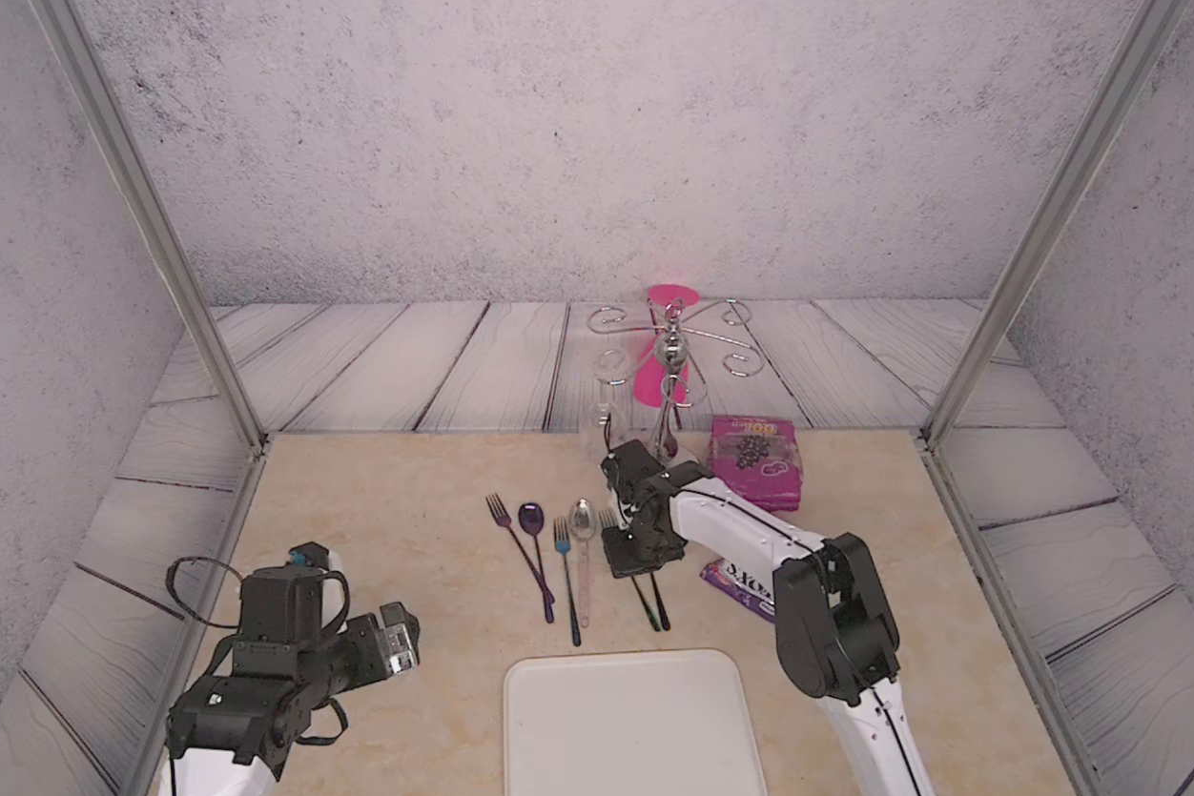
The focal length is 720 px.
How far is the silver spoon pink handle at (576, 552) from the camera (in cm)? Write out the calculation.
True size ≈ 17.0 cm
Endpoints: (576, 498), (576, 607)
Apparent size = 607 − 498 = 109 px
Distance from the camera = focal length × true size ÷ apparent size = 720 × 17.0 ÷ 109 = 112.3 cm
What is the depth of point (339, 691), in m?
0.682
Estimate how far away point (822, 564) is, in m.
0.660
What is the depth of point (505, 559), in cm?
107.3
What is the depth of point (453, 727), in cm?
90.6
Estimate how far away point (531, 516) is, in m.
1.109
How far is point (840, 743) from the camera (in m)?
0.665
